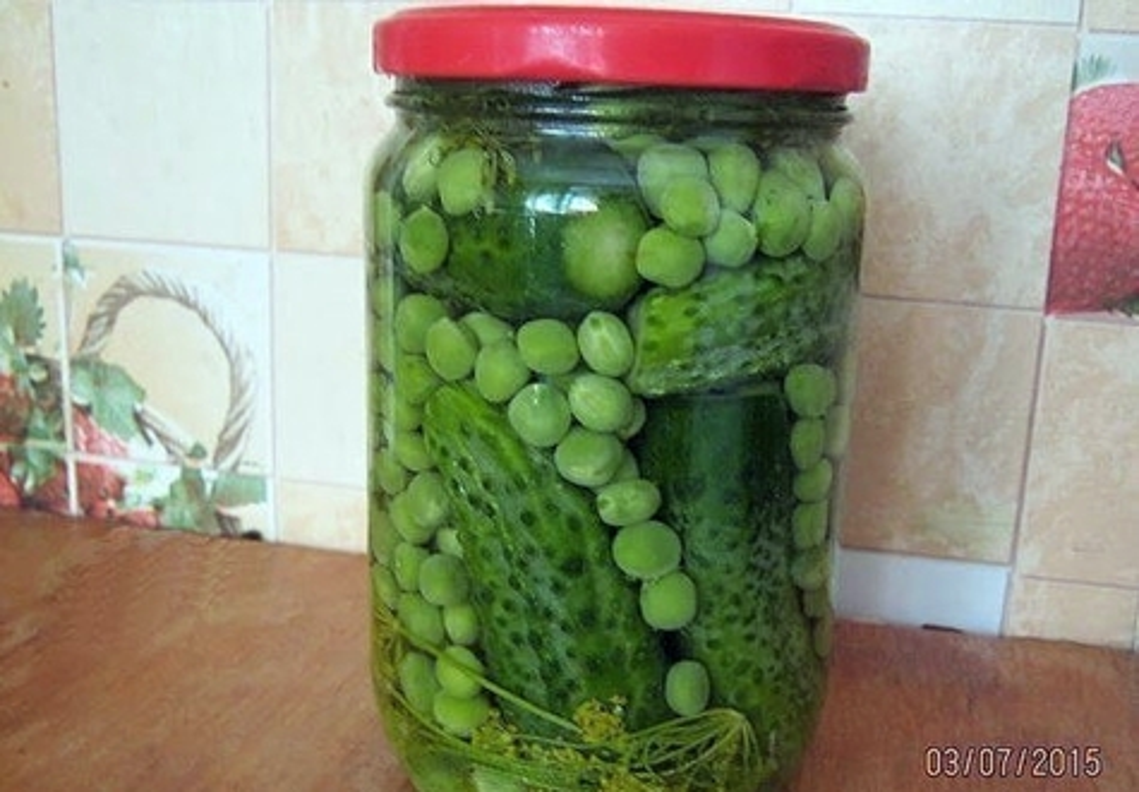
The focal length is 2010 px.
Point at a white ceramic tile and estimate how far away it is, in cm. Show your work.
Position in the image: (960, 157)
Endpoints: (955, 301), (965, 22)
Size in the image = sqrt((965 - 955)^2 + (301 - 22)^2) = 279 px
Real size: about 10.0 cm
Depth = focal length * real size / size in the image = 2010 * 10.0 / 279 = 72.0 cm
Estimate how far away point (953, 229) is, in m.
0.73
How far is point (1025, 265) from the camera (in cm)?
72.7
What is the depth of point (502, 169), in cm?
57.1
